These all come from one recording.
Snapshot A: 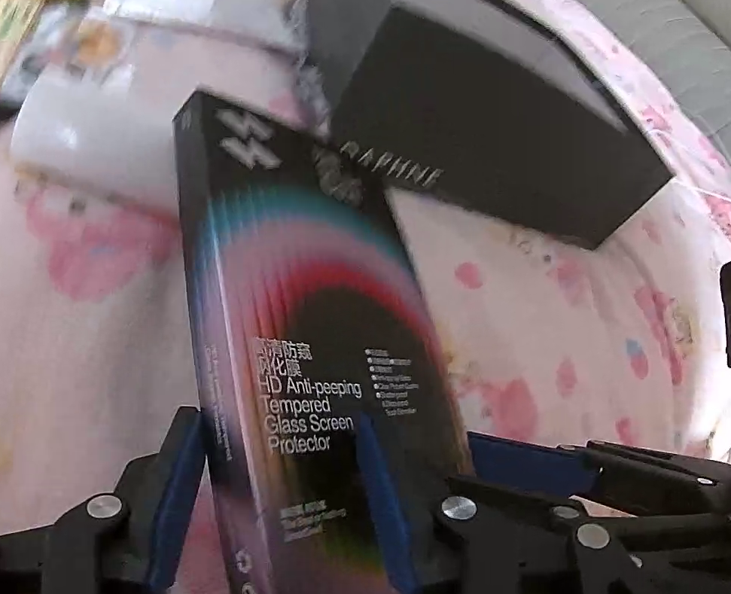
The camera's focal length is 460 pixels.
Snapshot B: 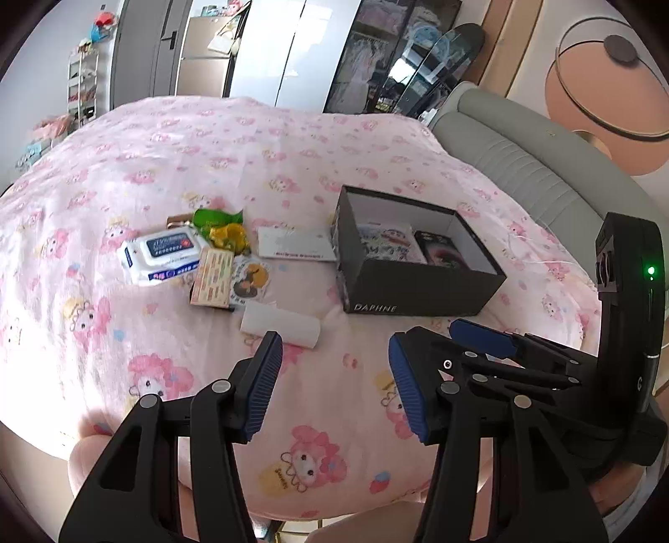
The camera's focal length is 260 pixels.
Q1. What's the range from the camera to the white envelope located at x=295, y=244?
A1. Roughly 18.2 inches

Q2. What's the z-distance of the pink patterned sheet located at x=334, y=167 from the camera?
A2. Roughly 30.5 inches

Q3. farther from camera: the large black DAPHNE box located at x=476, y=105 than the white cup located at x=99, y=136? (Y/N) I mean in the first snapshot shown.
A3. Y

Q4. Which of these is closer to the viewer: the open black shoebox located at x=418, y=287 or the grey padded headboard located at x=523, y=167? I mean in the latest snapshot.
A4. The open black shoebox

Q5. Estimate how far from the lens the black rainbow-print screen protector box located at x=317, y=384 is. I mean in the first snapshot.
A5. Roughly 4.9 inches

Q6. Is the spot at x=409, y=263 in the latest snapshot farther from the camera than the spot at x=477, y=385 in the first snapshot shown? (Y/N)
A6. Y

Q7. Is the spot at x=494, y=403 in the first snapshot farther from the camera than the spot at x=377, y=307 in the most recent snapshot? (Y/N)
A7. N

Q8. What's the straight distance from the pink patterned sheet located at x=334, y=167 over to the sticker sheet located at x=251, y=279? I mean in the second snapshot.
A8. Roughly 21.5 inches

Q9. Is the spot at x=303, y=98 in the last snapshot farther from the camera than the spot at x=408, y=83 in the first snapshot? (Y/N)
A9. Y

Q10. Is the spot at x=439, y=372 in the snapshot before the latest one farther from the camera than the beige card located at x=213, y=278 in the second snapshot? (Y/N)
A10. N

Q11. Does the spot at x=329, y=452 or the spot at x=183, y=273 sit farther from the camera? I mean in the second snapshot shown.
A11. The spot at x=183, y=273

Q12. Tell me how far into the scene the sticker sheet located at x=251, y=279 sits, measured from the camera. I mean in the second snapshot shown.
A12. Roughly 14.6 inches

